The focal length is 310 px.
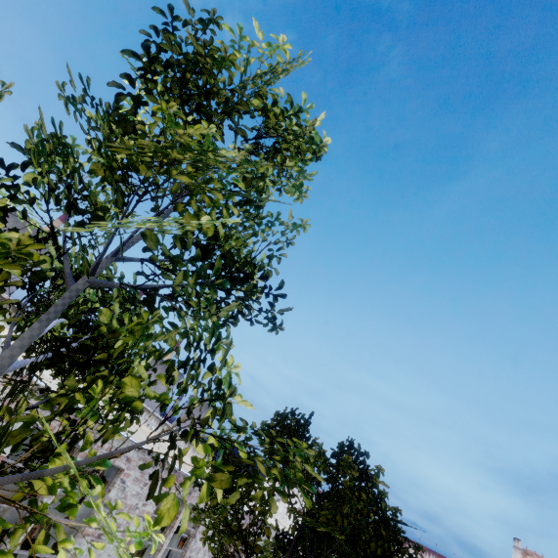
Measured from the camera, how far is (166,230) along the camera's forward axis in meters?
3.72

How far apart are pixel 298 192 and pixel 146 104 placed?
11.0ft

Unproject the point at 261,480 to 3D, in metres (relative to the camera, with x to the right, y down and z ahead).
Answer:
(-0.14, 1.48, 2.36)

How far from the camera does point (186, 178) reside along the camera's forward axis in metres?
3.97

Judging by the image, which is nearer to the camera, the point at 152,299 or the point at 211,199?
the point at 211,199

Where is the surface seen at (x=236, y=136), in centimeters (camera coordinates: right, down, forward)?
(-70, -230, 490)

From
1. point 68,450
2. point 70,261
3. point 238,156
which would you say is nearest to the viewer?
point 238,156

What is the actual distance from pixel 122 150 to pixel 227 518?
32.1ft

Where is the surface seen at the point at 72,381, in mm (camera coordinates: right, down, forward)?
(-1588, 782, 2370)

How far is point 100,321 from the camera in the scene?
476 cm

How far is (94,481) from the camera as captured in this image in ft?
11.1

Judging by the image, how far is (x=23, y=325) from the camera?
15.5 feet

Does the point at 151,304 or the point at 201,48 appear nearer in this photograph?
the point at 201,48

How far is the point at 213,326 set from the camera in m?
2.53

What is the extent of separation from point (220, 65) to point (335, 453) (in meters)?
12.2

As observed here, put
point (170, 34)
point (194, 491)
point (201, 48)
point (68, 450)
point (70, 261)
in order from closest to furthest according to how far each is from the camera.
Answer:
1. point (201, 48)
2. point (170, 34)
3. point (70, 261)
4. point (194, 491)
5. point (68, 450)

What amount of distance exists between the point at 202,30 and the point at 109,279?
13.6 ft

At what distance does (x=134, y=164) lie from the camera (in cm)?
375

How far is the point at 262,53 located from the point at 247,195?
2732mm

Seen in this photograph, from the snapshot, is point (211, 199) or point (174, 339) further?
point (174, 339)

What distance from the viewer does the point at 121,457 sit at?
9.67 meters

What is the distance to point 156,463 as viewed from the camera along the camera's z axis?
228 centimetres

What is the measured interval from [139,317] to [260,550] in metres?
8.78
